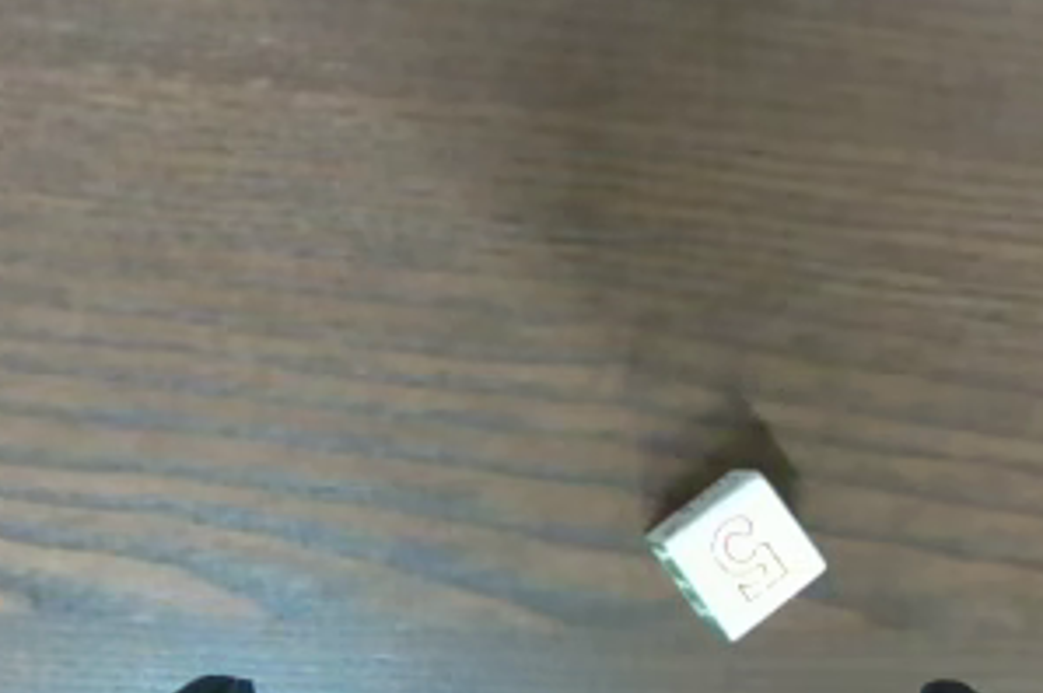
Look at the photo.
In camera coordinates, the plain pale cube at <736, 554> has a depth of 11 inches.
